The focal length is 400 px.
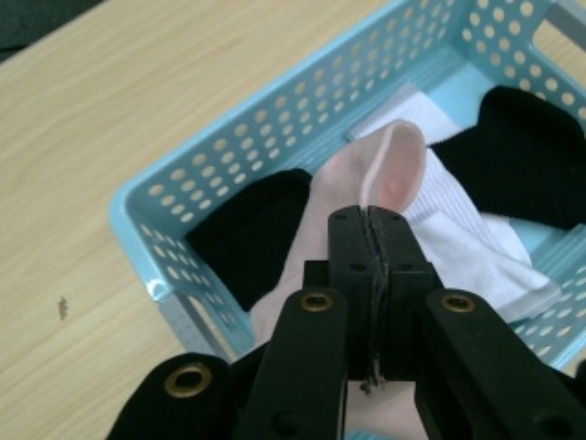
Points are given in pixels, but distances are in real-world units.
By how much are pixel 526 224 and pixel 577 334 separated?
11.1cm

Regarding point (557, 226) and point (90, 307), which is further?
point (90, 307)

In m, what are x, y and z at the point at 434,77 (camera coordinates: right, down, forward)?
(0.114, -0.114, 0.310)

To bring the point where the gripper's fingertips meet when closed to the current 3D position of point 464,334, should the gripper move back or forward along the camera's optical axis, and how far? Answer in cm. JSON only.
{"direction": "back", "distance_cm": 5.0}

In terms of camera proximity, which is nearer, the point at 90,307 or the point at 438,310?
the point at 438,310

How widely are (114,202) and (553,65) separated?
11.45 inches

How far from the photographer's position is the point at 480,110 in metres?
0.294

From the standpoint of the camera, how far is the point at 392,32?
0.261 meters

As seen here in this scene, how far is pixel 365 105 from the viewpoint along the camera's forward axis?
30.7 cm

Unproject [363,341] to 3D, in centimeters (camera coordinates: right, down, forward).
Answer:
(1.5, 2.6, 8.2)

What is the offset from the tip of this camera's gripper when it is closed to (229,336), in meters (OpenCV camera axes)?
(-0.055, 0.058, 0.117)

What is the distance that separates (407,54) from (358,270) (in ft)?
0.858

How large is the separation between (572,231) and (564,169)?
1.76 inches

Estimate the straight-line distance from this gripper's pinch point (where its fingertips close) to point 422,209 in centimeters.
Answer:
16.2

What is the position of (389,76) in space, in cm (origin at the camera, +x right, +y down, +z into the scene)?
(7.5, -11.1, 30.1)

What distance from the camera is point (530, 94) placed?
27.1cm

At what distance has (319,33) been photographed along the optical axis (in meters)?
0.339

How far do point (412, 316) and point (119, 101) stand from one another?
0.330 meters

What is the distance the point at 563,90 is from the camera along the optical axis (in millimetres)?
257

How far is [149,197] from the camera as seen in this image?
0.235 meters

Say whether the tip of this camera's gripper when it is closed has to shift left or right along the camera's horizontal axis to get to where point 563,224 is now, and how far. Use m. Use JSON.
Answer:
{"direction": "right", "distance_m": 0.163}

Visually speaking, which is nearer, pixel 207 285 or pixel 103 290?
pixel 207 285

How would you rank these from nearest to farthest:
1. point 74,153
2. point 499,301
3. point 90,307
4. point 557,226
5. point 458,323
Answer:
point 458,323 → point 499,301 → point 557,226 → point 90,307 → point 74,153

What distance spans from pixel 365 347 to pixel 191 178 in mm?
189

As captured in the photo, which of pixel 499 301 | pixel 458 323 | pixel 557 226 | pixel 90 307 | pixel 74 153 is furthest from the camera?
pixel 74 153

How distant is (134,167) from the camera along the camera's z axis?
0.320 meters

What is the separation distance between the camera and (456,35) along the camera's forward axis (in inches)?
12.04
